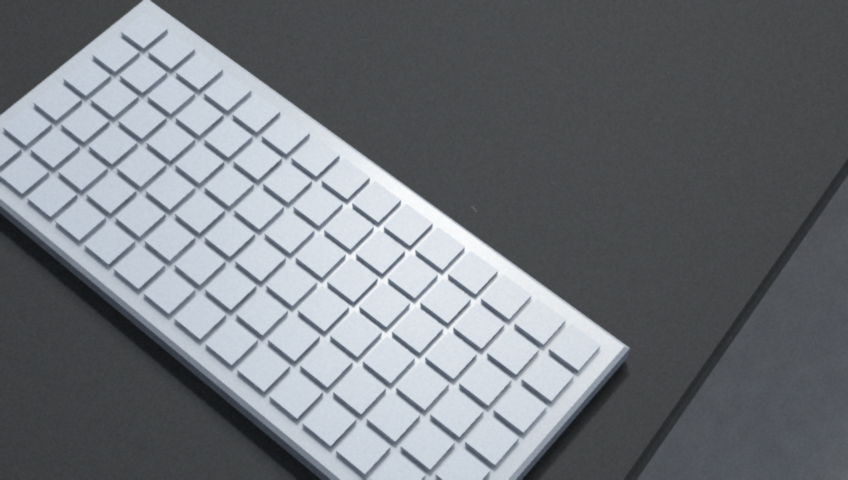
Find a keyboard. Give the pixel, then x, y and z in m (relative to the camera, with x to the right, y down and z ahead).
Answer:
(291, 266), at (-0.059, 0.012, 0.647)

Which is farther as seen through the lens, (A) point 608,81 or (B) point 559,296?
(A) point 608,81

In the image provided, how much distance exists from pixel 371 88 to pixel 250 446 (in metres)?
0.197

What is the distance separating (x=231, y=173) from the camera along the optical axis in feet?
2.204

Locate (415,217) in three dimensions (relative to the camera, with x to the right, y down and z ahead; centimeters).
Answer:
(-0.4, -1.0, 66.1)

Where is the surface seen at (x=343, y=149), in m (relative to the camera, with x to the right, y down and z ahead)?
(-0.038, -0.043, 0.683)

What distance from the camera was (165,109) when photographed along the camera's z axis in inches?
27.16

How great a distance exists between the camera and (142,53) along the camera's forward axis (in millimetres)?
711

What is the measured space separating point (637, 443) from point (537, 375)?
5.2cm

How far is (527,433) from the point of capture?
611mm

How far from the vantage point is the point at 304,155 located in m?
0.678

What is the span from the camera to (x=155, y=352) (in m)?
0.643

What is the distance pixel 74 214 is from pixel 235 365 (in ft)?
0.351

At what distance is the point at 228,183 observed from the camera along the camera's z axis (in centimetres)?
66.9

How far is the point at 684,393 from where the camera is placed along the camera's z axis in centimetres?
63.7

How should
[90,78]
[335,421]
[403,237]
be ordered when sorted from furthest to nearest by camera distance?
[90,78] → [403,237] → [335,421]

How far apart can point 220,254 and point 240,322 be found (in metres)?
0.036

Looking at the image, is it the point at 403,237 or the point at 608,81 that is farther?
the point at 608,81
